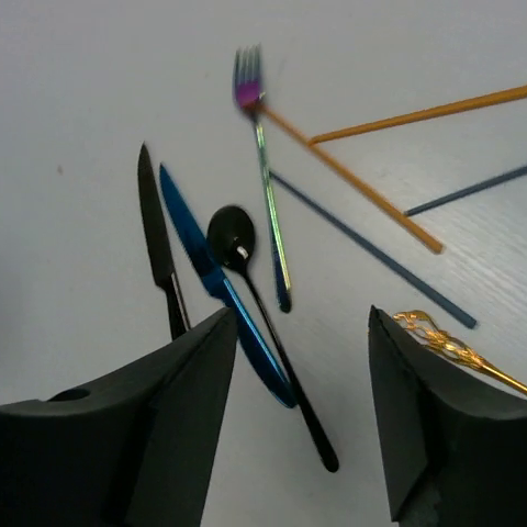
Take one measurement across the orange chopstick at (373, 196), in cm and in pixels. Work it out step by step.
Actual size: about 17.7 cm
Edge pixels: (262, 106), (441, 251)
Size in the image = sqrt((441 - 262)^2 + (251 - 106)^2) = 230 px
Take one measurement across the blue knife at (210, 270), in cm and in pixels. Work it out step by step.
Actual size: about 20.2 cm
Edge pixels: (160, 184), (288, 406)
Size in the image = sqrt((288 - 160)^2 + (406 - 184)^2) = 256 px
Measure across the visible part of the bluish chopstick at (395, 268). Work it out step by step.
Actual size: about 18.3 cm
Edge pixels: (271, 176), (474, 326)
Size in the image = sqrt((474 - 271)^2 + (326 - 176)^2) = 252 px
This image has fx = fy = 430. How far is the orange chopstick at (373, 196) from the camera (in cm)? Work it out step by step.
Distance = focal length * actual size / size in the image = 430 * 17.7 / 230 = 33.1 cm
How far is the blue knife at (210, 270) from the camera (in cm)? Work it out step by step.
Distance = focal length * actual size / size in the image = 430 * 20.2 / 256 = 33.9 cm
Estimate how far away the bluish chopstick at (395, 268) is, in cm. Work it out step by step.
Distance = focal length * actual size / size in the image = 430 * 18.3 / 252 = 31.2 cm
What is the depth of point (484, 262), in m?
0.29
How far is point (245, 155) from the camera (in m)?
0.34
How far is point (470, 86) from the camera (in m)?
0.30
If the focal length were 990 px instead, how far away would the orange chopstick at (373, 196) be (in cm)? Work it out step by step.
Distance = focal length * actual size / size in the image = 990 * 17.7 / 230 = 76.2 cm
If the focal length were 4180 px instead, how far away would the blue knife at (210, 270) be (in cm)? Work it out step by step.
Distance = focal length * actual size / size in the image = 4180 * 20.2 / 256 = 329.8 cm
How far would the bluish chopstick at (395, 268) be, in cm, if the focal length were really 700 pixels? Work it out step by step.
Distance = focal length * actual size / size in the image = 700 * 18.3 / 252 = 50.8 cm
